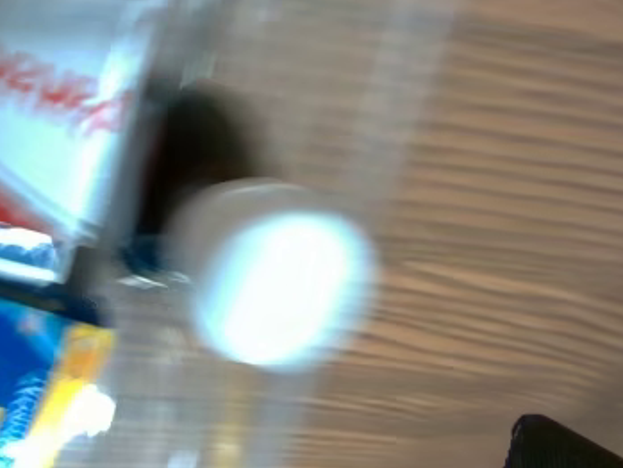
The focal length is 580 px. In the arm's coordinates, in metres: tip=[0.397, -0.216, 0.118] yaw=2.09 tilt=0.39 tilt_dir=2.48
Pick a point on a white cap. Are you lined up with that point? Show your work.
White cap: pixel (274, 256)
Going straight down, the gripper lands at: (102, 222)
Gap right in the picture: about 0.013 m
Gap up in the picture: about 0.026 m (measured parallel to the ground, though from here the point appears below the landing spot)
Picture right, in the arm's axes = (cos(yaw), sin(yaw)) = (cos(2.09), sin(2.09)) = (-0.496, 0.868)
Picture up, in the arm's axes = (-sin(yaw), cos(yaw)) = (-0.868, -0.496)
Move = gap right * picture right + gap up * picture up = 0.013 * (-0.496, 0.868) + 0.026 * (-0.868, -0.496) = (-0.029, -0.002) m
Goal = tip + move = (0.397, -0.216) + (-0.029, -0.002) = (0.368, -0.218) m
Length of the move = sqrt((-0.029)^2 + (-0.002)^2) = 0.029 m
Lined up (within 0.02 m)? 0.029 >= 0.02, so no
